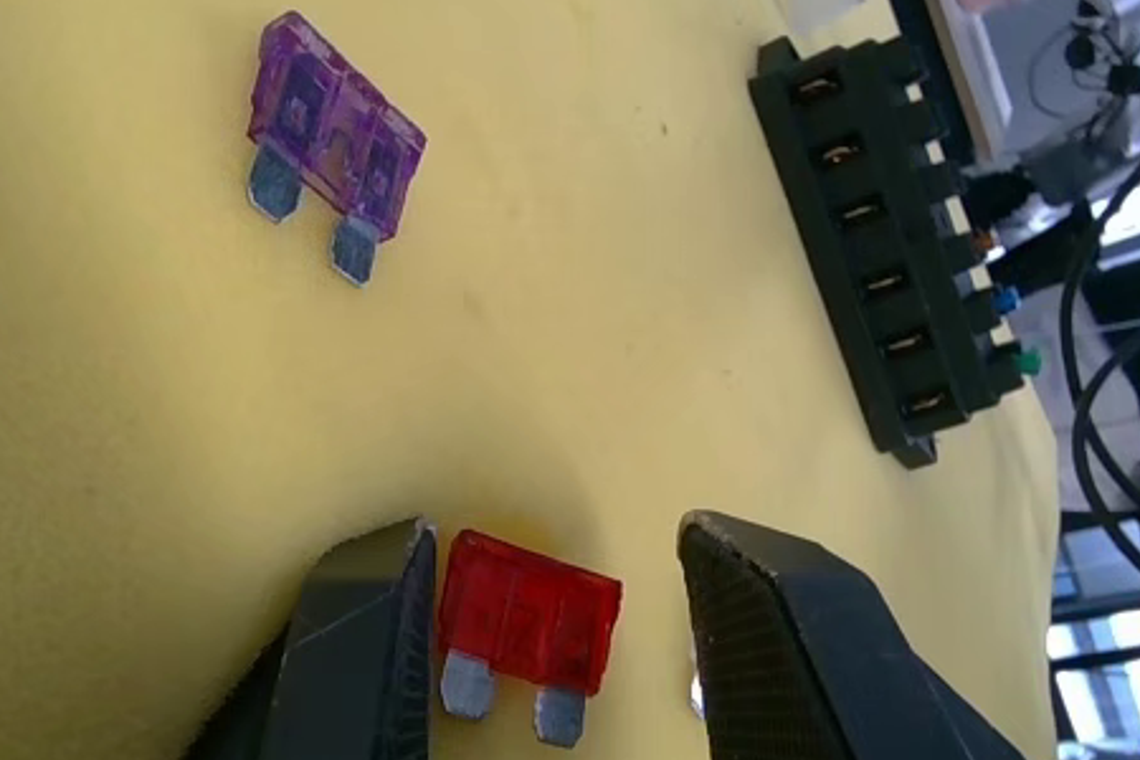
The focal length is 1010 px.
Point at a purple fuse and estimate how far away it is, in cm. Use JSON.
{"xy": [333, 120], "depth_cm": 9.7}
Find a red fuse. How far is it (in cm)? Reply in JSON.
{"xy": [528, 609], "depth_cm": 9.9}
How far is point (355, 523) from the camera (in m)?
0.093
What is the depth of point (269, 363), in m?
0.090
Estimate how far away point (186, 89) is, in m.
0.090
